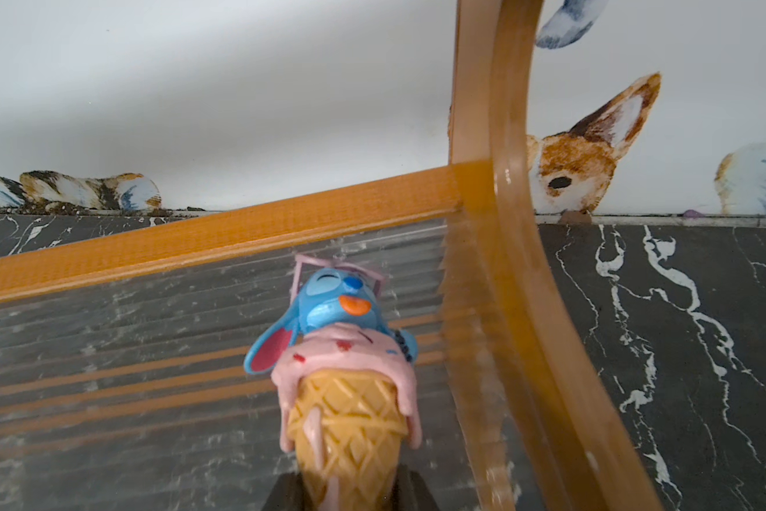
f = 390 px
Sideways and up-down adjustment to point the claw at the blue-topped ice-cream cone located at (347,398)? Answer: Left: 0.2 centimetres, up: 2.1 centimetres
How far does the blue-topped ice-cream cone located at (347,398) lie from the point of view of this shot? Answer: 9.2 centimetres
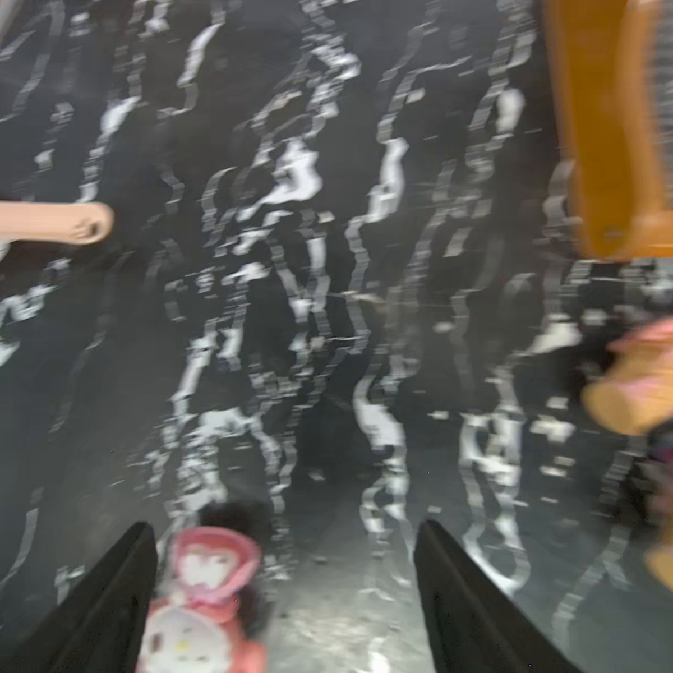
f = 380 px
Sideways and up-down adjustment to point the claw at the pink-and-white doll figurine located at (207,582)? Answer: Left: 3.2 centimetres, down: 6.3 centimetres
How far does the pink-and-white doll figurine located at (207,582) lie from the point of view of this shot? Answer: 14.8 centimetres
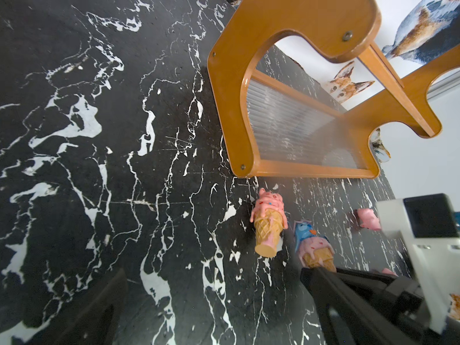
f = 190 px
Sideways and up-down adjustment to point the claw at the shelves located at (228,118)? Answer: Right: 1.1 centimetres, up: 2.9 centimetres
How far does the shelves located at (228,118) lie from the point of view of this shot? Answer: 25.1 centimetres
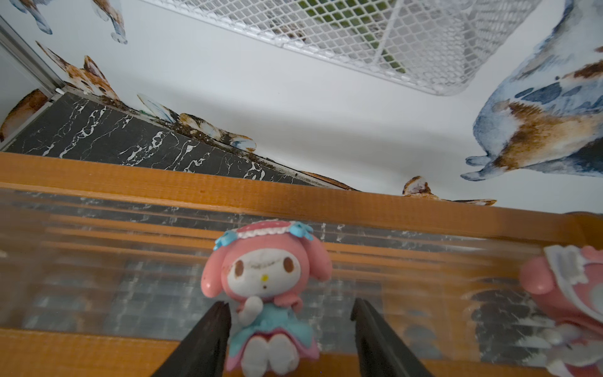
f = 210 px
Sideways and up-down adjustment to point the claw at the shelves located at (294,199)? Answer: Left: 0.0 centimetres, up: 2.3 centimetres
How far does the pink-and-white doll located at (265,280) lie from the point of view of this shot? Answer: 8.3 centimetres
